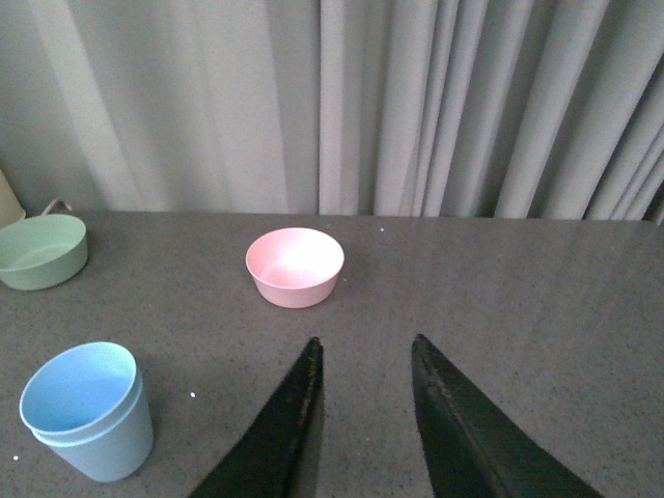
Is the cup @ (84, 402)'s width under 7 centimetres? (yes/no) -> No
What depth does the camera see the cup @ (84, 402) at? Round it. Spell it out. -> Thirty-three centimetres
